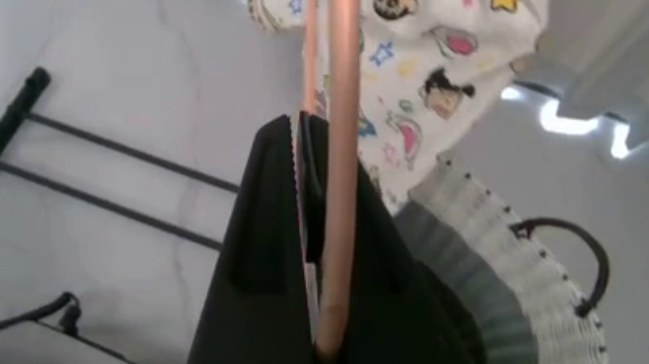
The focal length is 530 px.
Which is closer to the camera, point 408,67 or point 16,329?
point 408,67

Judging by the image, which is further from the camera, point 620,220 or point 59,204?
point 620,220

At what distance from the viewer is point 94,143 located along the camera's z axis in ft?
3.915

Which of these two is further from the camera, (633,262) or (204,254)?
(633,262)

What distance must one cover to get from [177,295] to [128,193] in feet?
0.854

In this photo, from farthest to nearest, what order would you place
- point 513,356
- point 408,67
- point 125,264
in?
1. point 125,264
2. point 513,356
3. point 408,67

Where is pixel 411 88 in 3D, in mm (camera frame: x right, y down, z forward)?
(72, -79, 451)

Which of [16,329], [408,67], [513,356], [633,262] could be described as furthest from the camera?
[633,262]

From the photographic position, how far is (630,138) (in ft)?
4.833

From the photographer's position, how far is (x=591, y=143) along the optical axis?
1.463m

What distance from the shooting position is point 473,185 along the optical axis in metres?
0.823

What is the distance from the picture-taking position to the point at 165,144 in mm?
1227

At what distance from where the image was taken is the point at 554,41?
4.357 feet

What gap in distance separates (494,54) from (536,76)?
1.192m

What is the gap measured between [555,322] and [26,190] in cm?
106.0

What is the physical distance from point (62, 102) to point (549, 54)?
1.216 metres

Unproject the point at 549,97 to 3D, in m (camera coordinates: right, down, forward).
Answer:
(0.595, -0.229, 1.486)

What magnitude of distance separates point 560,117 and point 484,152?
0.841 ft

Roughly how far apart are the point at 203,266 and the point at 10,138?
55.7 cm

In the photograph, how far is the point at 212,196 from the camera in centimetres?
119.7

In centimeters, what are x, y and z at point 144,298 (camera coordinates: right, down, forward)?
(-37.5, 24.4, 107.6)

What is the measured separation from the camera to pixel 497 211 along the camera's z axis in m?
0.816

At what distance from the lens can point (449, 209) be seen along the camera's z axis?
91.1cm
